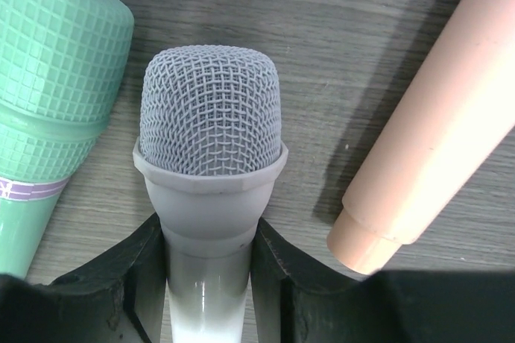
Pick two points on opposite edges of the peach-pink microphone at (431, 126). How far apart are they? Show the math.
Real size ≈ 3.2 cm
Opposite edges: (397, 106), (485, 160)
Apparent size = sqrt((485 - 397)^2 + (160 - 106)^2) = 103 px
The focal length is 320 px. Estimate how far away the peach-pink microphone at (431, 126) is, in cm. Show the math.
Depth = focal length * real size / apparent size = 320 * 3.2 / 103 = 9.9 cm
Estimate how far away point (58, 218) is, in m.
0.155
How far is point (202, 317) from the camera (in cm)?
13.0
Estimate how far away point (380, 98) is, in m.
0.124
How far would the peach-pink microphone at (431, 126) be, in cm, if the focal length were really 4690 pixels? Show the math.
Depth = focal length * real size / apparent size = 4690 * 3.2 / 103 = 145.7 cm
